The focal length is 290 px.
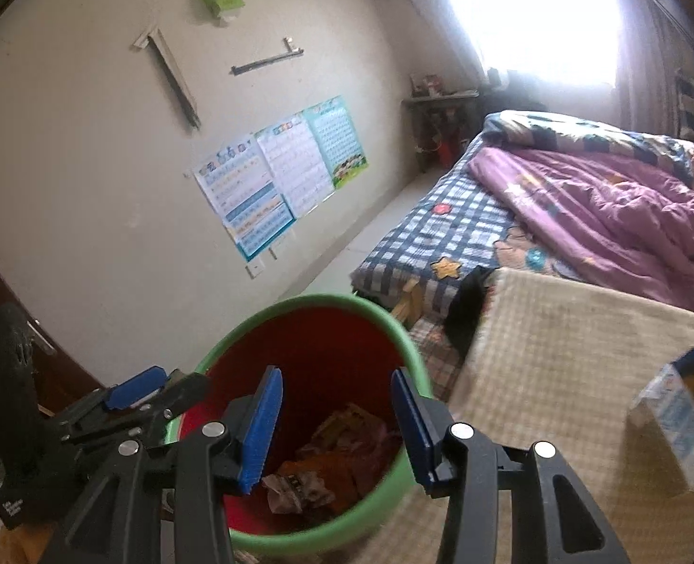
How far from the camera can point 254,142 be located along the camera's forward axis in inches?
53.74

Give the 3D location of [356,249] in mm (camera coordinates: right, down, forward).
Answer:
(63, -219, 1974)

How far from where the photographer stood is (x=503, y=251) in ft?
2.72

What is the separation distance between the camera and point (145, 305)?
1.10 meters

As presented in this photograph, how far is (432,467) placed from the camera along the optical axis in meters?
0.07

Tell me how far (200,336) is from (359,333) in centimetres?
133.6

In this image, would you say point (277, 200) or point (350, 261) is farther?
point (350, 261)

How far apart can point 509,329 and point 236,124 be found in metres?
1.49

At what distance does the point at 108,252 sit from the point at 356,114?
1.79 m

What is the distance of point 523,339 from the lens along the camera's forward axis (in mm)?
247

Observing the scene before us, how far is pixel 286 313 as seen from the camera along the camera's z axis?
0.30 m

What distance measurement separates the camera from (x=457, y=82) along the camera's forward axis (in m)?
2.14

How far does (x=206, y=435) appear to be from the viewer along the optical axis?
68 millimetres

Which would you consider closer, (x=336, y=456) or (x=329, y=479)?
(x=329, y=479)

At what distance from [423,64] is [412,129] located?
733 millimetres

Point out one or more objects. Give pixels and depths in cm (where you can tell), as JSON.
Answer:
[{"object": "small carton", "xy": [678, 420]}, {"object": "beige woven mat", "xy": [573, 344], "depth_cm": 21.9}]

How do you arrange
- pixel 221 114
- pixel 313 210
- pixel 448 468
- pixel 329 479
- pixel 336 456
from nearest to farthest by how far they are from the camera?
pixel 448 468 → pixel 329 479 → pixel 336 456 → pixel 221 114 → pixel 313 210

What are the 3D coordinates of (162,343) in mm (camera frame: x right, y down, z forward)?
(-891, 285, 1196)
